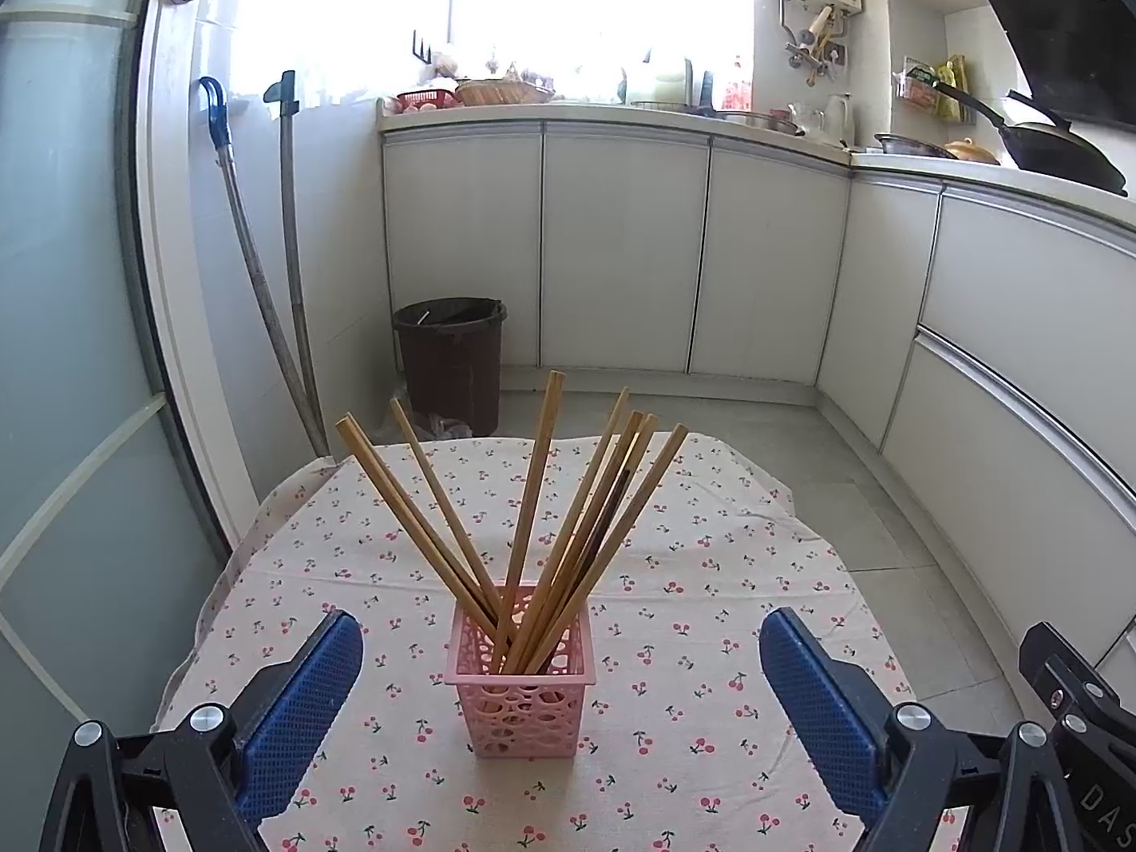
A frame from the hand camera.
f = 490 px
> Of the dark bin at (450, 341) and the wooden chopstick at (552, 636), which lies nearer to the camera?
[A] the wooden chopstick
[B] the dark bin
A
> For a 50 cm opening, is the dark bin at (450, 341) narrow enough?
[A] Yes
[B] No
A
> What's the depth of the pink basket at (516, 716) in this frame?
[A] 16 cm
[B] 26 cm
B
